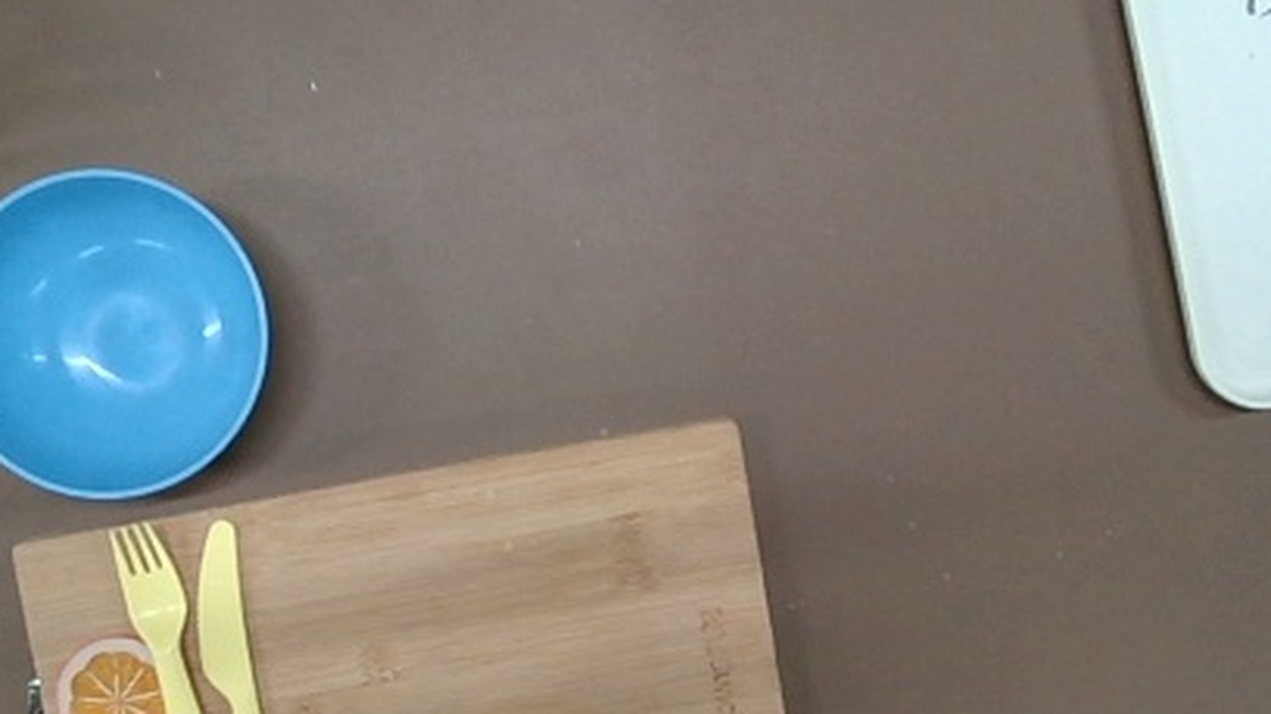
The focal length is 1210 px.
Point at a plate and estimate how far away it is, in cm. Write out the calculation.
Position in the image: (98, 310)
Opposite edges: (101, 169), (101, 497)
Apparent span = 497 - 169 = 328 px
Actual span ≈ 13.5 cm
Depth = focal length * actual span / apparent span = 1210 * 13.5 / 328 = 49.8 cm
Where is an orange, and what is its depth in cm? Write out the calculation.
Position in the image: (104, 699)
Opposite edges: (57, 713), (161, 692)
Apparent span = sqrt((161 - 57)^2 + (713 - 692)^2) = 106 px
Actual span ≈ 4.8 cm
Depth = focal length * actual span / apparent span = 1210 * 4.8 / 106 = 54.8 cm
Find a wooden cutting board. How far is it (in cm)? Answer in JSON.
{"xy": [512, 653], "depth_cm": 54.6}
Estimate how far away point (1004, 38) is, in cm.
55.6
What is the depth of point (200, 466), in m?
0.50
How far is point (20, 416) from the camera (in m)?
0.51
